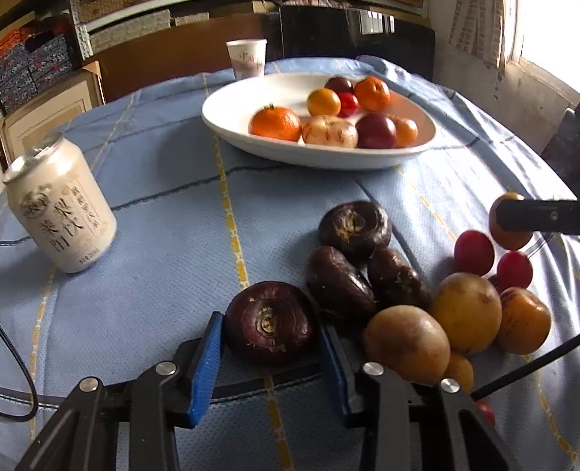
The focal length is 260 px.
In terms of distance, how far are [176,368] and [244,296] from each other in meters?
0.051

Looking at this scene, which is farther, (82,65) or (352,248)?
(82,65)

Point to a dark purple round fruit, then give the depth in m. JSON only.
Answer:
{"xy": [270, 321], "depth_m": 0.109}

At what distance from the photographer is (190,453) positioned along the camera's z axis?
0.082 metres

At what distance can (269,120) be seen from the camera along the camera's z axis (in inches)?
7.85

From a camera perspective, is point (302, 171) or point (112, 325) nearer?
point (112, 325)

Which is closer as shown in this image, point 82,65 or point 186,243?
point 186,243

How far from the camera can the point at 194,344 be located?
90 mm

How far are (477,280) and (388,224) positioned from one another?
66 mm

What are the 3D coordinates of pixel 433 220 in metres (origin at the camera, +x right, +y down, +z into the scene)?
(0.114, -0.014, 0.187)

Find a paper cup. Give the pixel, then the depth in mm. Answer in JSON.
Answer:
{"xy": [247, 58], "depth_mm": 385}

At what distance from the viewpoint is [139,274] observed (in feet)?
0.491

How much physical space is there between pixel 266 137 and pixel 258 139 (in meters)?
0.020

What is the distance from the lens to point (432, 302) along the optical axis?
12.2 cm

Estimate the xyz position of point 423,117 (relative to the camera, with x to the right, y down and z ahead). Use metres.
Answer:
(0.159, -0.141, 0.262)

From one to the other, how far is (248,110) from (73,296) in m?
0.274

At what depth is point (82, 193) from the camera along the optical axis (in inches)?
5.01

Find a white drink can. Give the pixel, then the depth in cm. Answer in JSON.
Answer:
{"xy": [61, 212], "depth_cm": 11.4}

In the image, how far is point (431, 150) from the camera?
0.882ft

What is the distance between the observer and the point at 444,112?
1.117 feet
